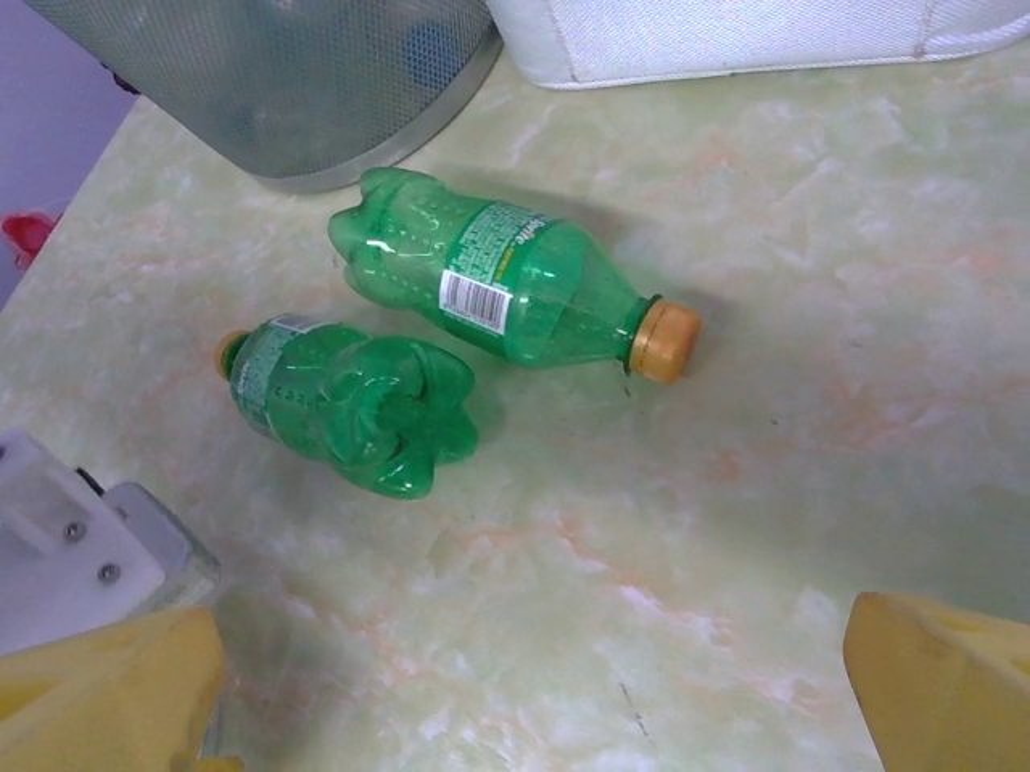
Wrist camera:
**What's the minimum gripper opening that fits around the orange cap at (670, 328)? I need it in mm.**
About 22 millimeters across.

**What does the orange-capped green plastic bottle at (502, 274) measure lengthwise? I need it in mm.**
around 152 millimeters

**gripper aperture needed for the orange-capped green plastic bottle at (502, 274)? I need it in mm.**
Around 56 millimeters, I'd say.

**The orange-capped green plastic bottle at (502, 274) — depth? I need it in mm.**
The camera is 232 millimeters from the orange-capped green plastic bottle at (502, 274).

